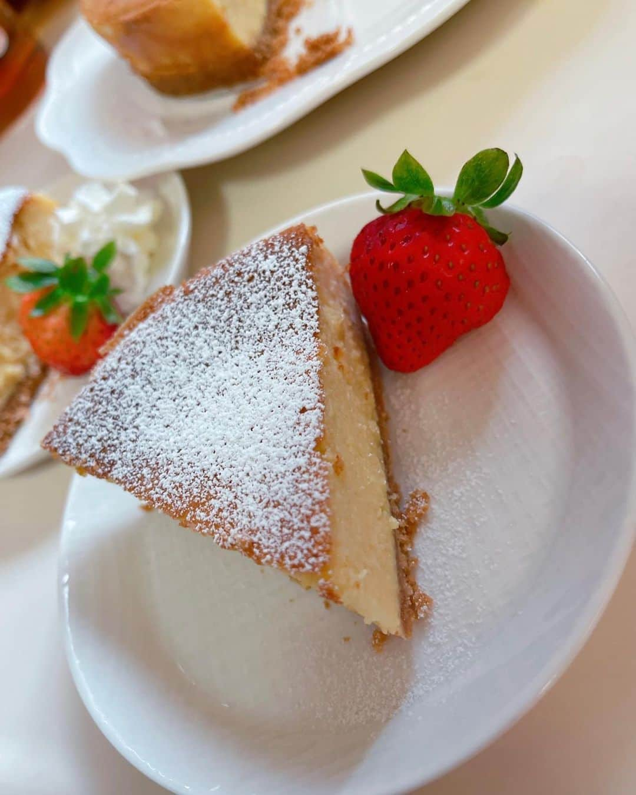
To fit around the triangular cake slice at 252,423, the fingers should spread 6.2cm.
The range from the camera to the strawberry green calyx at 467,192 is 19.9cm.
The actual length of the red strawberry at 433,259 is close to 5.3cm.
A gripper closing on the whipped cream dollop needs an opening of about 3.8cm.
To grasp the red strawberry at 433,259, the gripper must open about 3.5cm.
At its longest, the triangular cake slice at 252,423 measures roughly 9.8cm.
